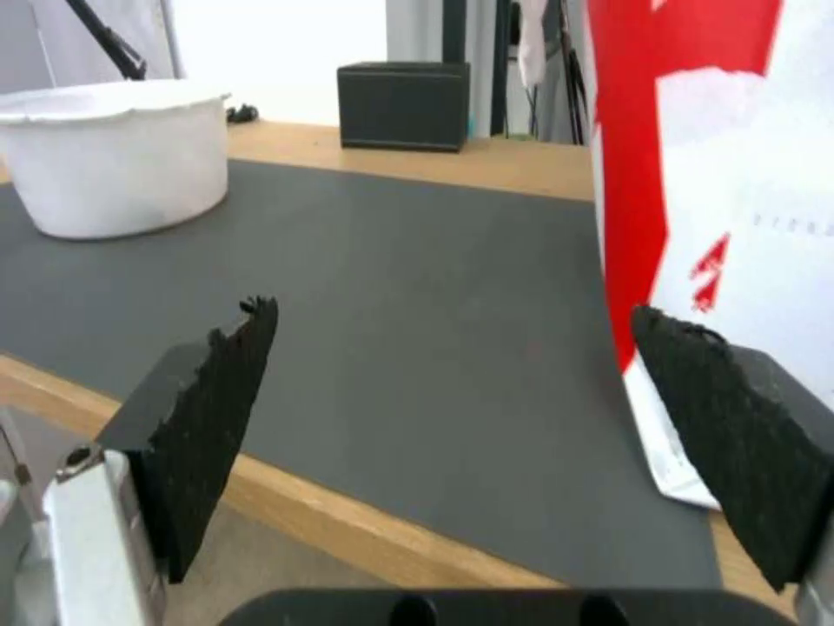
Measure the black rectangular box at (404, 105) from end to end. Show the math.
Physical size ≈ 20.9 cm
Edge pixels: (339, 103), (467, 107)
Apparent size = √((467 − 339)² + (107 − 103)²) = 128 px
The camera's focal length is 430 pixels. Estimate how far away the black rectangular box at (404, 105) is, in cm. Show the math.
Distance = focal length × physical size / apparent size = 430 × 20.9 / 128 = 70.2 cm
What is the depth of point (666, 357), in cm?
10.7
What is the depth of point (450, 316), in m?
0.34
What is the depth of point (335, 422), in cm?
25.7
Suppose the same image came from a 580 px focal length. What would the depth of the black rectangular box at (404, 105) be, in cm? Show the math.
Distance = focal length × physical size / apparent size = 580 × 20.9 / 128 = 94.7 cm
